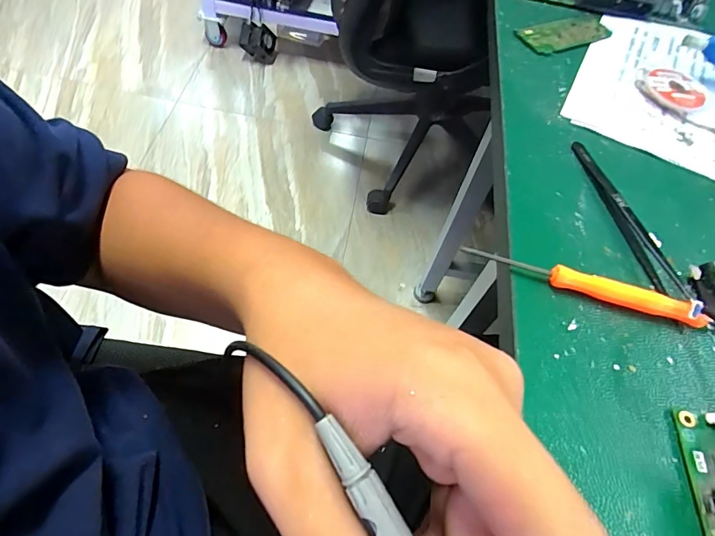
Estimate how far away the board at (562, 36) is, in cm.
36.8
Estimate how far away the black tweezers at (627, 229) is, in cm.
26.4
